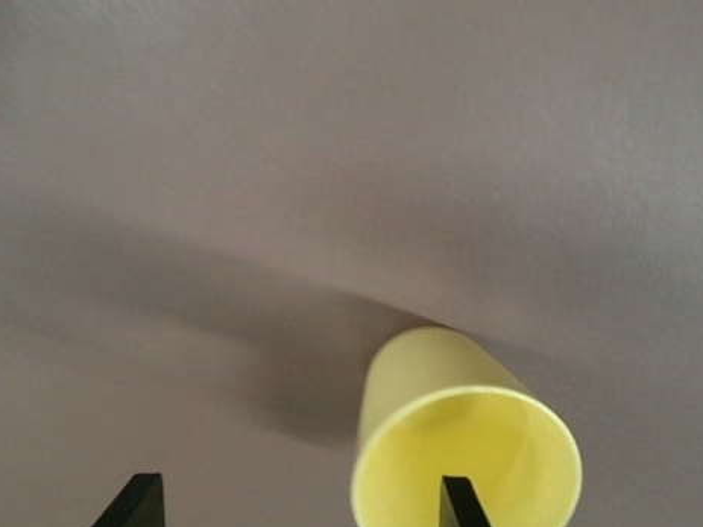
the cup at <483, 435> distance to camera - 10.0 in
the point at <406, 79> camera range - 9.4 in
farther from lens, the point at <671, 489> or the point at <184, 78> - the point at <671, 489>
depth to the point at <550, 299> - 10.4 in
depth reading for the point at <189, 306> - 10.1 in
